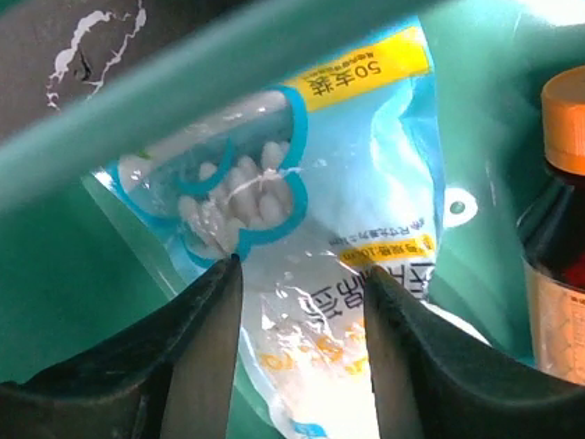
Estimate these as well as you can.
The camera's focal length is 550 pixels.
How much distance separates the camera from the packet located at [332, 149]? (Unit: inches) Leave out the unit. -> 5.4
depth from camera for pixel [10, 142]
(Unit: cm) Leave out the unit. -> 16.8
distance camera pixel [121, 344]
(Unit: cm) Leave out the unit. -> 9.2
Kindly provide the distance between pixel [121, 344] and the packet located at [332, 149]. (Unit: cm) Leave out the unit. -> 7.0
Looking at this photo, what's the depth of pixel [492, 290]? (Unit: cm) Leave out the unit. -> 16.6
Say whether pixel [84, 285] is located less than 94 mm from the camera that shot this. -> No.
